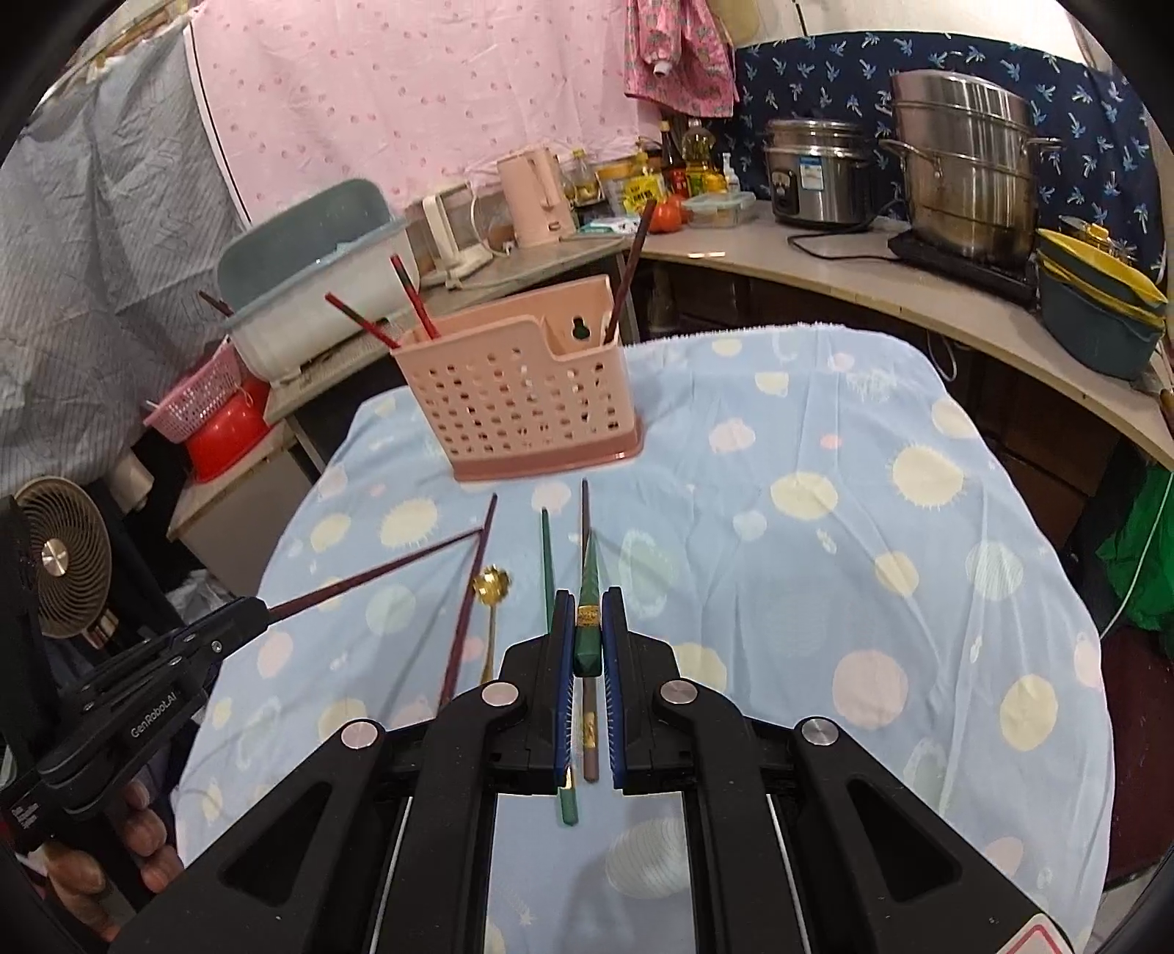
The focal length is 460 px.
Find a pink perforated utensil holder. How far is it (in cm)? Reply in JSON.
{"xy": [515, 398], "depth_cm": 36.0}
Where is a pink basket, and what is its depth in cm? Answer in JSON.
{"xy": [210, 389], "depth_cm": 67.6}
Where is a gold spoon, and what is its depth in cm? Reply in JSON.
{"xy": [491, 584], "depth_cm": 31.7}
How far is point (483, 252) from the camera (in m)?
0.920
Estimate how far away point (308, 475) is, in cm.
75.5
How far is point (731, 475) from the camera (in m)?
0.345
